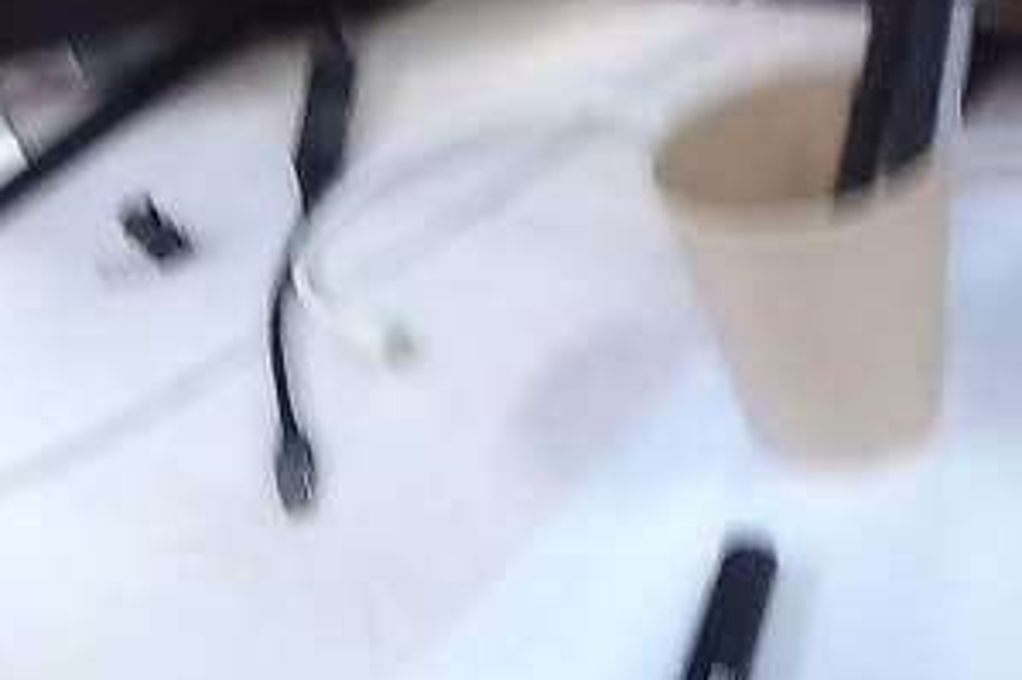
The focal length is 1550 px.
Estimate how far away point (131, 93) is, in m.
0.712
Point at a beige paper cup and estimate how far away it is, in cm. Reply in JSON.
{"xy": [822, 288], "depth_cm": 36.8}
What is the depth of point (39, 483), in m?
0.524
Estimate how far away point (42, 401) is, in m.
0.560
